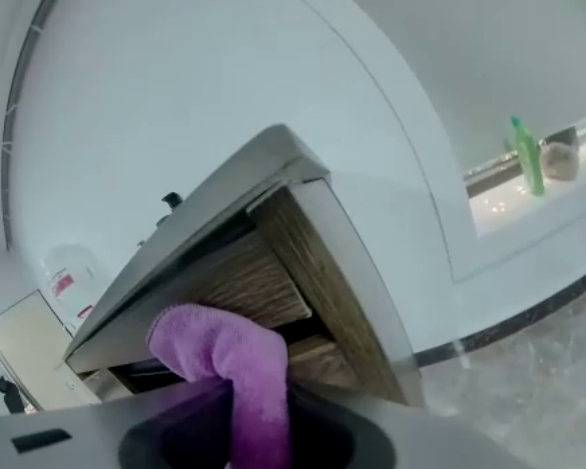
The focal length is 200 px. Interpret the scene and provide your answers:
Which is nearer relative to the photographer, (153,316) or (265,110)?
(153,316)

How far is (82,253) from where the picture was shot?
812 mm

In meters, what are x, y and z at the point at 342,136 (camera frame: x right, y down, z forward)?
(0.122, -0.239, 0.491)

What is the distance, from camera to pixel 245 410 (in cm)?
7.0

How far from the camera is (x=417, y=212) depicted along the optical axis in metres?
0.495

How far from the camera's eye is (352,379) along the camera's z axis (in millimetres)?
103

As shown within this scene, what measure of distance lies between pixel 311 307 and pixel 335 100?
0.533 metres

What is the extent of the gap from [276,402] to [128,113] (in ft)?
2.976

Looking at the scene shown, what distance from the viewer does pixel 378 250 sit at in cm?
53.7

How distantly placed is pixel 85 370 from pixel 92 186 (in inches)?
32.46

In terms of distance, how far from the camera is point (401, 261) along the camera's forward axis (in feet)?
1.742

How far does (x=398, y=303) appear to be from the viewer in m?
0.557

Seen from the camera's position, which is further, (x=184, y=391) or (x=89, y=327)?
(x=89, y=327)

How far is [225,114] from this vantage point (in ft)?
1.702

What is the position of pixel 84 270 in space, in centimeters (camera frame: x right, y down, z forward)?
(-121.6, 15.2, 80.5)

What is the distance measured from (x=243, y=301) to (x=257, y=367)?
1.29 inches

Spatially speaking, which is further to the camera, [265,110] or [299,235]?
[265,110]

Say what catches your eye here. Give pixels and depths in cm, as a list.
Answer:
- wooden sink cabinet (268, 286): 8.9 cm
- purple cloth (242, 395): 7.3 cm
